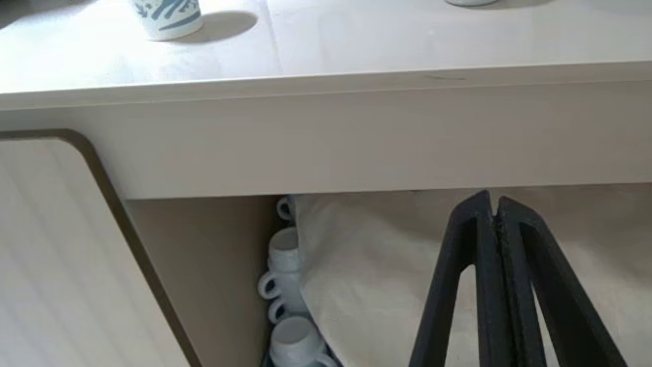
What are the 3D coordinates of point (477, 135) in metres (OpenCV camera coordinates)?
(0.114, -0.036, 0.468)

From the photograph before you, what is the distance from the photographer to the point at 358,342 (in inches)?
29.50

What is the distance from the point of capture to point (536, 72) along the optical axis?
42.8cm

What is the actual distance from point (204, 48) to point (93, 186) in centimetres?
14.4

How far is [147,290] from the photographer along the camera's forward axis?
2.031 feet

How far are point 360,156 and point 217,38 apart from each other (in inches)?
6.37

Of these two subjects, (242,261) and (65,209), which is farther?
(242,261)

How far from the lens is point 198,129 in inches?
20.42

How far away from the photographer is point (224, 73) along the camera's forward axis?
1.626 ft

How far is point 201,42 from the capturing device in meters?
0.559

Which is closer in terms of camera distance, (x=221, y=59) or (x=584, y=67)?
(x=584, y=67)

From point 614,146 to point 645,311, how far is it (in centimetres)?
28.7

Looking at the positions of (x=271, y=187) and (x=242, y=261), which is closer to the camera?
(x=271, y=187)

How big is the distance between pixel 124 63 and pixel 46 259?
202mm

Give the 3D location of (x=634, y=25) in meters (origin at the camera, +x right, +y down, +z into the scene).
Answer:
(0.230, -0.119, 0.454)

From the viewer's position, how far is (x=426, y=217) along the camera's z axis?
30.83 inches

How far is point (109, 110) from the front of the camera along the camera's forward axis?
52.6 cm

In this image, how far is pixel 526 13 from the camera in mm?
507

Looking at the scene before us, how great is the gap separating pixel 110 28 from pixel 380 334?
420 millimetres

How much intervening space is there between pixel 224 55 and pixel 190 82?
45 millimetres

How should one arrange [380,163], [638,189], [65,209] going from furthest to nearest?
[638,189] → [65,209] → [380,163]

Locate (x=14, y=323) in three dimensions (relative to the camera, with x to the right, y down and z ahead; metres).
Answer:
(-0.306, 0.142, 0.688)

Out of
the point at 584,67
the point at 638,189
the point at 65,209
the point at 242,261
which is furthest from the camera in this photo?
the point at 242,261
